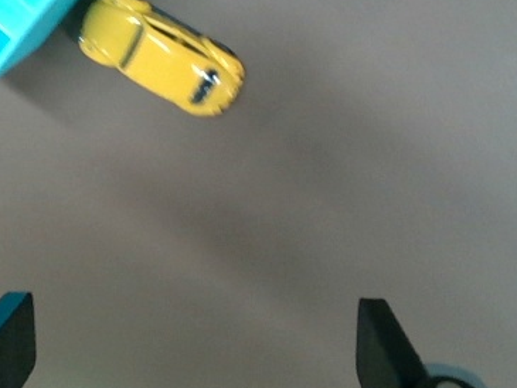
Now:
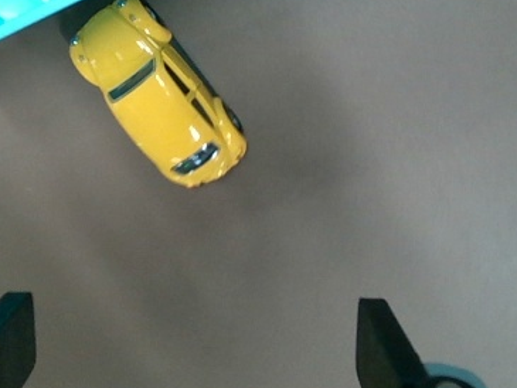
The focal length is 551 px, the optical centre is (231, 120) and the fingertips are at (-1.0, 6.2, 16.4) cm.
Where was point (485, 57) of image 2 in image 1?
out of view
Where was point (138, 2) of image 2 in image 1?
out of view
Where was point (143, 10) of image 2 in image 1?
out of view
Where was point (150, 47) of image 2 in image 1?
[137, 18]
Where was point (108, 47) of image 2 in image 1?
[106, 32]
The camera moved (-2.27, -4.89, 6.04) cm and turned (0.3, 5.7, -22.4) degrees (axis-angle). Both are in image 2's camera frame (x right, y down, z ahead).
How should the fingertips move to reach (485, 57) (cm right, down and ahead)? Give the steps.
Same point in image 1: out of view, so can't triangulate
Depth by eye ≈ 28.4 cm
Right of the camera = (x − centre x) × depth / focal length = (485 − 231) × 28.4 / 551 = 13.1 cm
Down from the camera = (y − centre y) × depth / focal length = (57 − 120) × 28.4 / 551 = -3.2 cm
From the fingertips = (right, down, depth) − fingertips = (13.1, -3.2, 28.4) − (-1.0, 6.2, 16.4) = (14.1, -9.4, 12.0) cm
Would the fingertips close on that exact spot? no
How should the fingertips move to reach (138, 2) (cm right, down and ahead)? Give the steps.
Same point in image 1: out of view, so can't triangulate
Depth by eye ≈ 27.4 cm
Right of the camera = (x − centre x) × depth / focal length = (138 − 231) × 27.4 / 551 = -4.6 cm
Down from the camera = (y − centre y) × depth / focal length = (2 − 120) × 27.4 / 551 = -5.9 cm
From the fingertips = (right, down, depth) − fingertips = (-4.6, -5.9, 27.4) − (-1.0, 6.2, 16.4) = (-3.6, -12.1, 11.0) cm
Would the fingertips close on that exact spot? no
